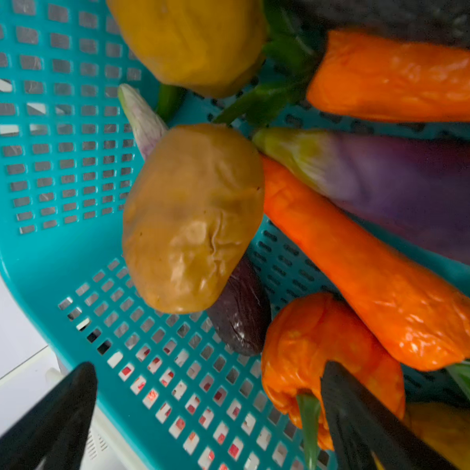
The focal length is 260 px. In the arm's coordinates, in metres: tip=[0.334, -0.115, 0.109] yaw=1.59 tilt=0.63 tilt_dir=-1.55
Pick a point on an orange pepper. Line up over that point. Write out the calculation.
Orange pepper: pixel (316, 346)
Going straight down, the gripper lands at: (293, 256)
Error right in the image ≈ 0.028 m
Error up in the image ≈ -0.011 m
Image right, in the arm's axes = (cos(yaw), sin(yaw)) = (cos(1.59), sin(1.59)) = (-0.019, 1.000)
Image up, in the arm's axes = (-sin(yaw), cos(yaw)) = (-1.000, -0.019)
Move = error right × image right + error up × image up = 0.028 × (-0.019, 1.000) + (-0.011) × (-1.000, -0.019) = (0.010, 0.028) m
Goal = tip + move = (0.334, -0.115) + (0.010, 0.028) = (0.344, -0.087) m
Length of the move = √(0.010² + 0.028²) = 0.030 m
Lined up before the move (within 0.02 m)? 0.030 ≥ 0.02, so no
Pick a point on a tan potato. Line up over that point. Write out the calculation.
Tan potato: pixel (191, 219)
Going straight down, the gripper lands at: (293, 256)
Error right in the image ≈ -0.024 m
Error up in the image ≈ 0.042 m
Image right, in the arm's axes = (cos(yaw), sin(yaw)) = (cos(1.59), sin(1.59)) = (-0.019, 1.000)
Image up, in the arm's axes = (-sin(yaw), cos(yaw)) = (-1.000, -0.019)
Move = error right × image right + error up × image up = -0.024 × (-0.019, 1.000) + 0.042 × (-1.000, -0.019) = (-0.042, -0.025) m
Goal = tip + move = (0.334, -0.115) + (-0.042, -0.025) = (0.292, -0.140) m
Length of the move = √((-0.042)² + (-0.025)²) = 0.049 m
Lined up before the move (within 0.02 m)? 0.049 ≥ 0.02, so no
